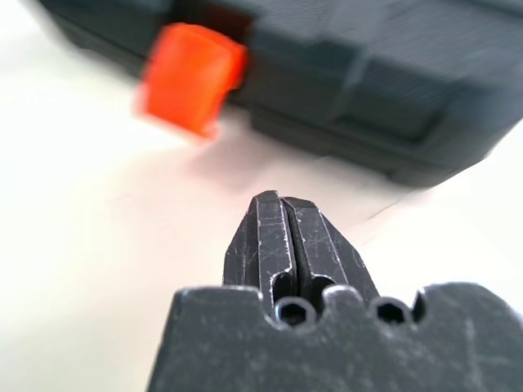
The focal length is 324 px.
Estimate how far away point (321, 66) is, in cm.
11.7
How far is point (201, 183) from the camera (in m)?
0.15
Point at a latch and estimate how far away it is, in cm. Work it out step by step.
Position in the image: (191, 75)
Opposite edges: (170, 124), (211, 29)
Size in pixels = √((211 - 170)² + (124 - 29)²) = 103 px
Actual size ≈ 3.7 cm
Distance from the camera = focal length × actual size / size in pixels = 324 × 3.7 / 103 = 11.6 cm
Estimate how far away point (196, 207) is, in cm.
14.7
